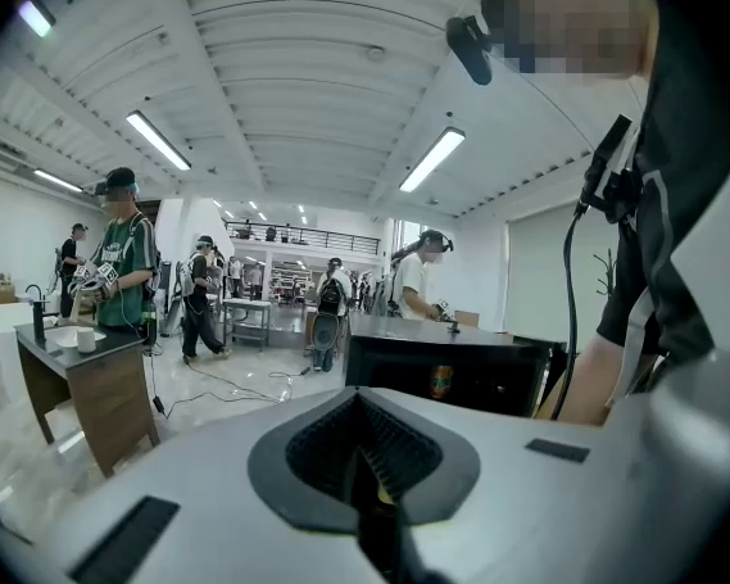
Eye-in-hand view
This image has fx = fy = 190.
Input: Which is at a greater distance from the camera, the surface at x=452, y=279 or the fridge located at x=454, y=372?
Output: the surface at x=452, y=279
Input: Depth to the surface at x=367, y=252, please. Give it in feet.
Output: 14.7 ft
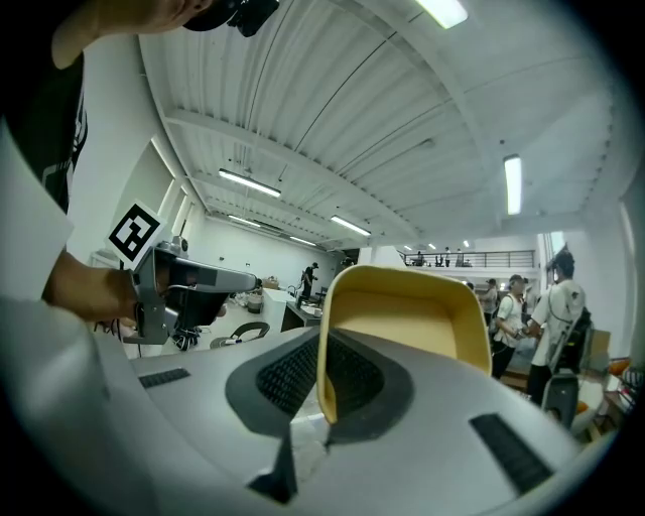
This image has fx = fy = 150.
Input: Which is at a greater distance from the camera, the surface at x=219, y=207 or the surface at x=319, y=163?
Output: the surface at x=219, y=207
Input: Depth to the surface at x=265, y=125, please. Give it in feet.
Output: 4.9 ft
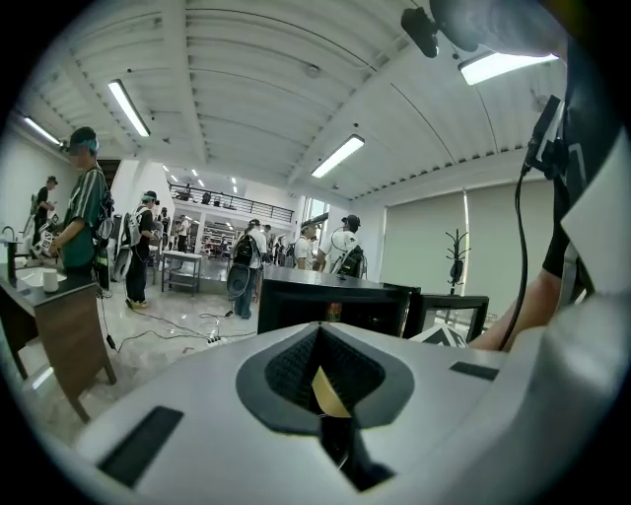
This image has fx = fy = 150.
Input: Which is at a greater distance from the camera, the fridge located at x=325, y=307 or the surface at x=219, y=282?
Output: the surface at x=219, y=282
Input: Depth to the surface at x=242, y=212, please. Give it in feet.
Output: 13.0 ft
